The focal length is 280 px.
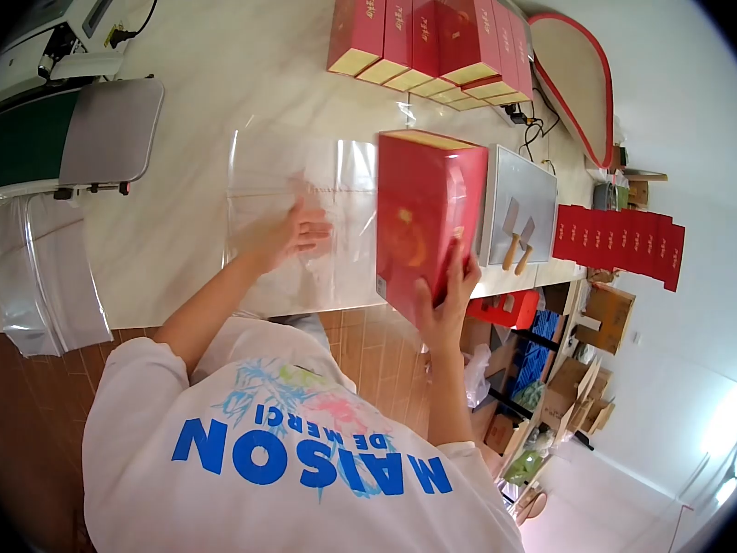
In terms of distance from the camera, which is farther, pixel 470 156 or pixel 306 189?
pixel 306 189

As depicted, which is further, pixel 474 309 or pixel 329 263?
pixel 474 309

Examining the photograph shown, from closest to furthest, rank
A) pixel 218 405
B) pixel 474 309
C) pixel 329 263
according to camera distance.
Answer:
pixel 218 405 → pixel 329 263 → pixel 474 309

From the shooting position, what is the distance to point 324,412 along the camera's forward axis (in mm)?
269

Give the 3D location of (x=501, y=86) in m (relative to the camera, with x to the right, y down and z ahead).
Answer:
(0.281, -0.401, 0.452)

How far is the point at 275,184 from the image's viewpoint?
1.636ft

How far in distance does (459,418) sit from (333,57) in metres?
0.723

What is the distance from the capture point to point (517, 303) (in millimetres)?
1641

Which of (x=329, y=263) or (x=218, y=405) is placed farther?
(x=329, y=263)

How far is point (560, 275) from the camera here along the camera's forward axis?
4.100 feet

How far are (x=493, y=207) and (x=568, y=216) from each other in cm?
75.0

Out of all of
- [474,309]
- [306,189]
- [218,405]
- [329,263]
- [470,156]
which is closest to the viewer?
[218,405]

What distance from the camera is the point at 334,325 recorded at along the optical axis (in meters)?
1.442

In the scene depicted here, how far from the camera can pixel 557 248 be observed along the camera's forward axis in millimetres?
1117

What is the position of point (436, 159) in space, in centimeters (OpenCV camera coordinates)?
(6.8, -11.8, 26.4)

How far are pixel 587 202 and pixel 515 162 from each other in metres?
1.144

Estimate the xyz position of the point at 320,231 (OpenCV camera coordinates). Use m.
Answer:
(-0.083, -0.079, 0.489)

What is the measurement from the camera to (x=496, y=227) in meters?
0.653

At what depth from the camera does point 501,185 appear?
625 millimetres

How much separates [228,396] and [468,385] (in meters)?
1.896

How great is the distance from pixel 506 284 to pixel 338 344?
921mm

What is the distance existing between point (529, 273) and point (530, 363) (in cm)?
217.5

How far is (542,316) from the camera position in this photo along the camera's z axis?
2500 mm
